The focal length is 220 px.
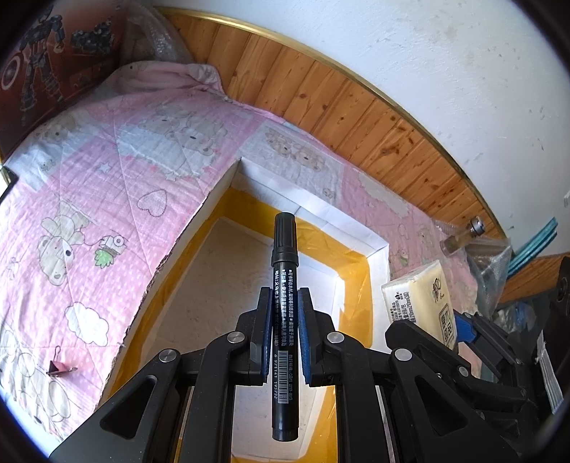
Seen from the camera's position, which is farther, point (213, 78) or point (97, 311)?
point (213, 78)

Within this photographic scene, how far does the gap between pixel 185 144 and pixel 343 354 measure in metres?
0.43

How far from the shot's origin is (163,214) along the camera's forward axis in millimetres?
287

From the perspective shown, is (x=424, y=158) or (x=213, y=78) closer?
(x=213, y=78)

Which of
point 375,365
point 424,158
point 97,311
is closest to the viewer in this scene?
point 375,365

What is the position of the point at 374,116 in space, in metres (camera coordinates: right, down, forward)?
(0.245, -0.313, 0.515)

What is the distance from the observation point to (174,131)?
383mm

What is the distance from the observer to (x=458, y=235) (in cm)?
60.7

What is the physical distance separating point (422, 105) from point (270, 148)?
0.44 metres

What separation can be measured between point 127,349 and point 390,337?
173 millimetres

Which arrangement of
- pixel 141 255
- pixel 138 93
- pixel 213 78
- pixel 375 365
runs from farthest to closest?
pixel 213 78 > pixel 138 93 > pixel 141 255 > pixel 375 365

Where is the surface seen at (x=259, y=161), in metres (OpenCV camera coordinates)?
(-0.053, -0.144, 0.442)

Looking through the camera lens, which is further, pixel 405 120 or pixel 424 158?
pixel 424 158

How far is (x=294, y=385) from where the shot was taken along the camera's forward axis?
9.0 centimetres

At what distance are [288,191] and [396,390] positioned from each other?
227mm

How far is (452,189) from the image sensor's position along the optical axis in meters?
0.61

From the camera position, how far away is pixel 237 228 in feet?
1.05

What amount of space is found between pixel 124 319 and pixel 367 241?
12.54 inches

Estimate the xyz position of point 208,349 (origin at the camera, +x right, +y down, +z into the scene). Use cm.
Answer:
(-2.8, 4.2, 6.9)

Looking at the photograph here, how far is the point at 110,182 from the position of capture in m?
0.27

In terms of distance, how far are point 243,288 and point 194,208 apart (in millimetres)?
140

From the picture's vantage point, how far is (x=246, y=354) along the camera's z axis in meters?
0.07
